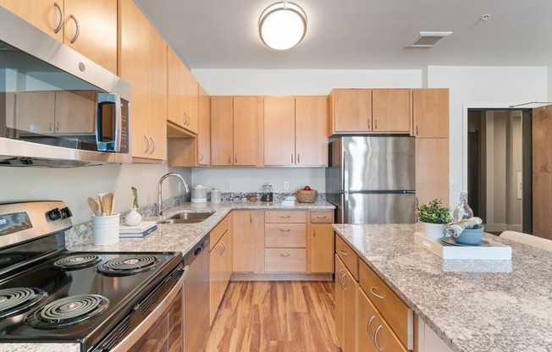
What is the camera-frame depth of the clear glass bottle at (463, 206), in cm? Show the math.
Edges: (463, 190), (463, 219)
Real span parallel to the image plane ~ 15.1 cm
Apparent span = 219 - 190 = 29 px
Focal length ~ 250 px
Depth = focal length * real span / apparent span = 250 * 15.1 / 29 = 130.2 cm
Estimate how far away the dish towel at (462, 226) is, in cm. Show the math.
Edges: (446, 233), (480, 218)
Real span parallel to the image plane ~ 17.3 cm
Apparent span = sqrt((480 - 446)**2 + (233 - 218)**2) = 37 px
Depth = focal length * real span / apparent span = 250 * 17.3 / 37 = 116.9 cm
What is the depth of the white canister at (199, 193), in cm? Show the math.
Edges: (198, 184), (198, 203)
Real span parallel to the image plane ~ 23.7 cm
Apparent span = 203 - 184 = 19 px
Depth = focal length * real span / apparent span = 250 * 23.7 / 19 = 311.8 cm
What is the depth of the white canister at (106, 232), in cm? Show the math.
Edges: (105, 215), (105, 246)
Real span parallel to the image plane ~ 16.6 cm
Apparent span = 246 - 215 = 31 px
Depth = focal length * real span / apparent span = 250 * 16.6 / 31 = 133.9 cm
